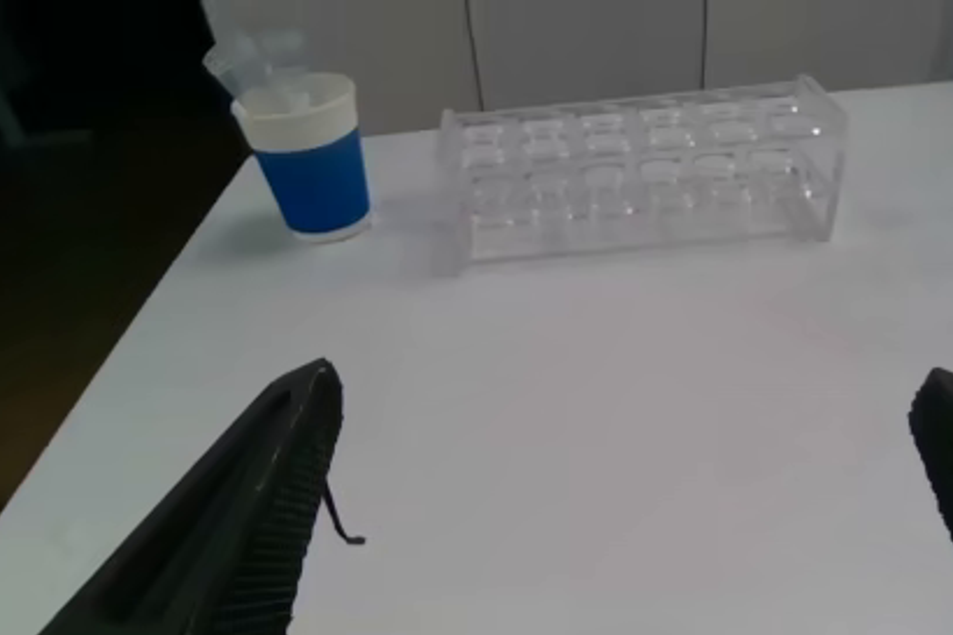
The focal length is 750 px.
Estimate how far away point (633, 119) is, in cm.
46.4
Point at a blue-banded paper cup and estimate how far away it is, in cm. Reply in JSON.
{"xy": [298, 117], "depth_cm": 45.4}
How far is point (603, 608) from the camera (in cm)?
28.5
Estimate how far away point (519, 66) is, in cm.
128.7
